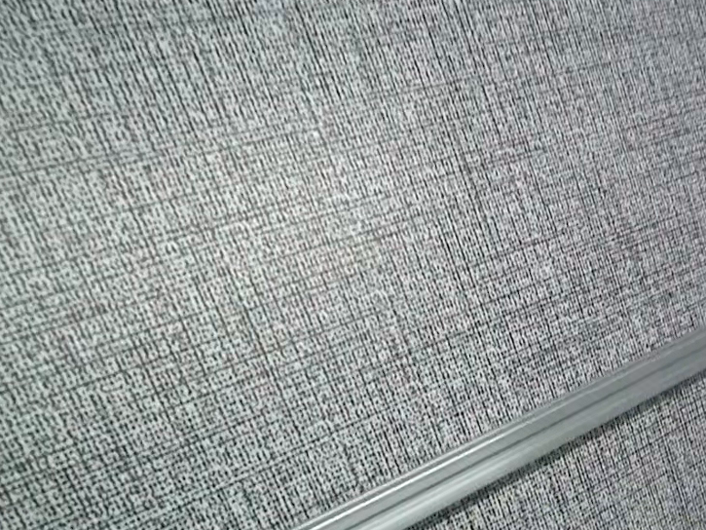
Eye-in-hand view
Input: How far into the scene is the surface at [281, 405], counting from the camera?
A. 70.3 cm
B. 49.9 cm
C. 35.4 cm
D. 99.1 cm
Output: B.
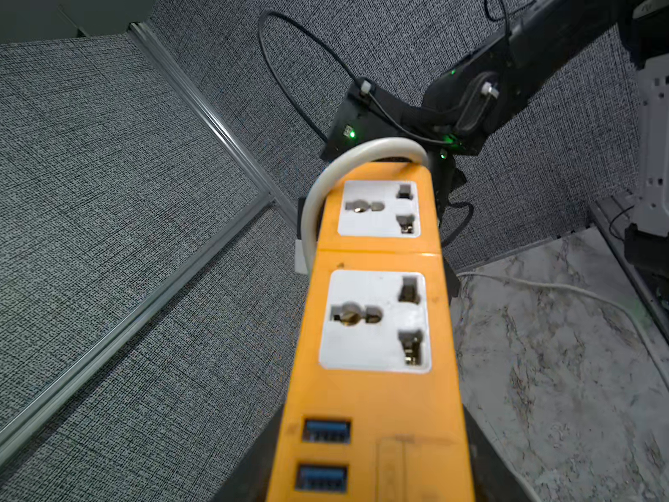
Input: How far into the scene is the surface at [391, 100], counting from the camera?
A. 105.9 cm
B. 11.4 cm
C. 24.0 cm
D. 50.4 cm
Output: C.
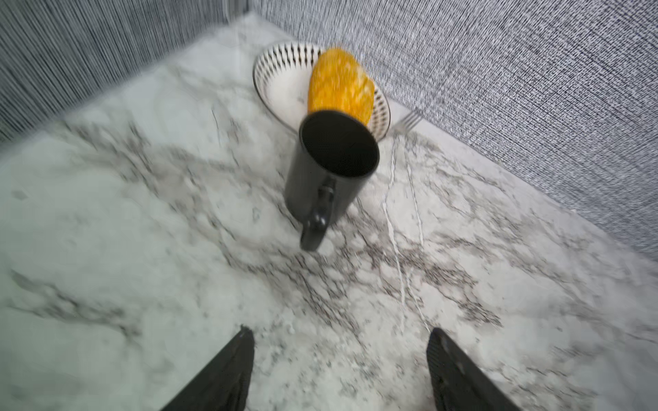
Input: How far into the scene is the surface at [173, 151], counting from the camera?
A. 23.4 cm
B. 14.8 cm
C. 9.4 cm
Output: A.
